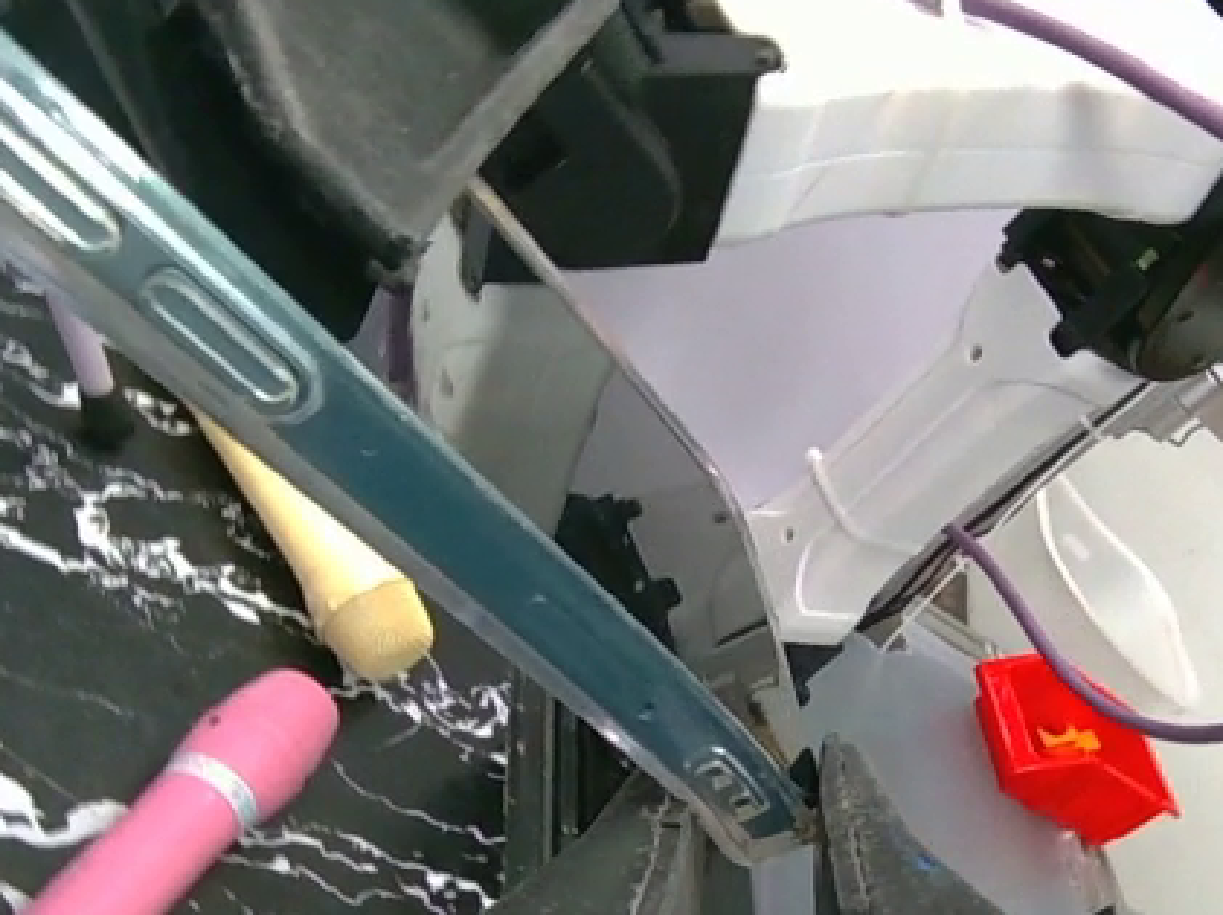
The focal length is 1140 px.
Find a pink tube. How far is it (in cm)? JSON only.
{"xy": [257, 745], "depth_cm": 42.5}
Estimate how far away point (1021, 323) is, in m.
0.444
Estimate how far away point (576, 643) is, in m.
0.105
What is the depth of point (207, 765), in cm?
41.0
